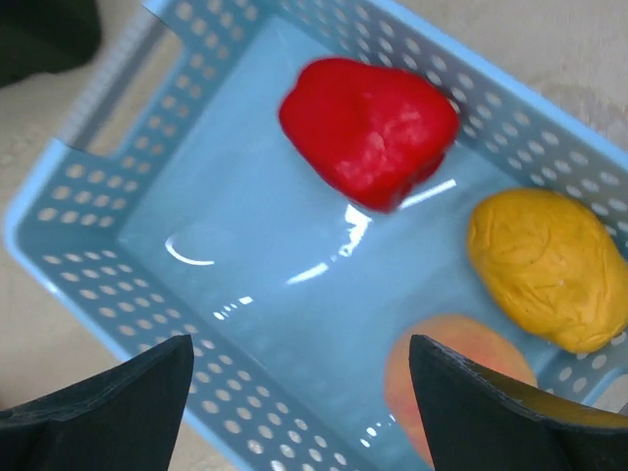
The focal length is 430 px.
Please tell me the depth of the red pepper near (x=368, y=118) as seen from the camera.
20.2 cm from the camera.

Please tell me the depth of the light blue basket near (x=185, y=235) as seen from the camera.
29.0 cm from the camera.

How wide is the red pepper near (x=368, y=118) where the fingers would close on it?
It's about 8.5 cm across.

